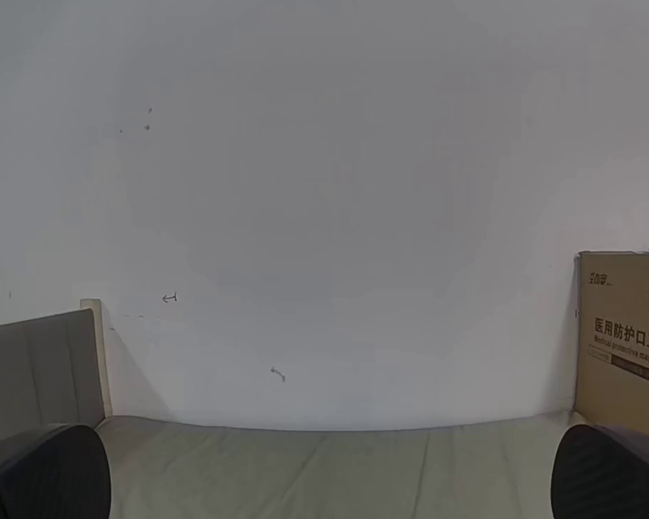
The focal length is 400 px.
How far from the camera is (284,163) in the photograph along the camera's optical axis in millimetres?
1140

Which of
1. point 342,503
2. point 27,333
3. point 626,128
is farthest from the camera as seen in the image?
point 626,128

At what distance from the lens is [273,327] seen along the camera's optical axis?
1.150 meters

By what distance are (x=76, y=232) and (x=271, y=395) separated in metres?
0.844

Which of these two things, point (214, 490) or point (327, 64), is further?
point (327, 64)

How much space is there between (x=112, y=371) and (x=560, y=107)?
1.694 meters

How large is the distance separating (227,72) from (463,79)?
2.427ft

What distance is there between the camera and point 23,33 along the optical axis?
1.216 metres

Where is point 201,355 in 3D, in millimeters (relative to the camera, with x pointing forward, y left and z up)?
(1168, 374, -298)

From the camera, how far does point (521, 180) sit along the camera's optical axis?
1.085 metres

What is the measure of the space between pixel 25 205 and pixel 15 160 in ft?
0.649

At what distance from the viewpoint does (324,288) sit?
1137 millimetres

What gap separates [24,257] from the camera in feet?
3.978

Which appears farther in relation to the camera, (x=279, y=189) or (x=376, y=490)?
(x=279, y=189)

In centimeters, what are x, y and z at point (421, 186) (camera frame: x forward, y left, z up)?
(111.0, -28.0, 20.6)

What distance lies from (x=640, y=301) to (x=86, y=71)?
1.871 metres

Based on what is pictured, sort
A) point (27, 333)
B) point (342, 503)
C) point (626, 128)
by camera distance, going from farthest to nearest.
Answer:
point (626, 128), point (27, 333), point (342, 503)

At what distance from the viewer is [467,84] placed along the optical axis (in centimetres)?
109.0

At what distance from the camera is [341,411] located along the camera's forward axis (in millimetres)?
1135

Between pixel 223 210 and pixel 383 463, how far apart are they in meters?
0.823

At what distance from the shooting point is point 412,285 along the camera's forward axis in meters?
1.118

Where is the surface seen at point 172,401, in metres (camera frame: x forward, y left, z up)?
(1.176, 0.486, -0.461)
